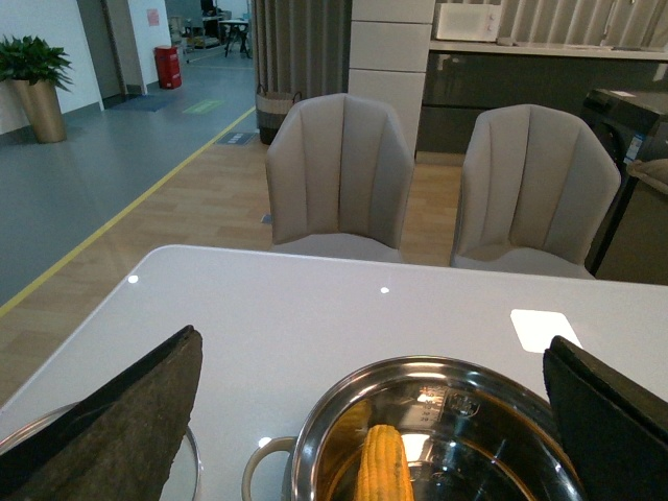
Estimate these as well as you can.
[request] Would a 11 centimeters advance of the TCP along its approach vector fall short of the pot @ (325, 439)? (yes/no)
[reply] Yes.
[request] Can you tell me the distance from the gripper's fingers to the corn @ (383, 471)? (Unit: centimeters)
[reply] 28.8 centimeters.
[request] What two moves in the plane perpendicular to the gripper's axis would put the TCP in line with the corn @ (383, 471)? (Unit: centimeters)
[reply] Right by 3.3 centimeters, down by 25.5 centimeters.
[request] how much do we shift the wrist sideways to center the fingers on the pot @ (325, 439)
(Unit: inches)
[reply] Left by 0.6 inches.
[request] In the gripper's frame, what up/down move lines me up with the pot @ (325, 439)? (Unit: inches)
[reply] Down by 8.8 inches.
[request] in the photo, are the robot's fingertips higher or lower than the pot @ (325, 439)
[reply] Higher.
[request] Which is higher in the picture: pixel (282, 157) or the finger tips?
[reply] Pixel (282, 157).
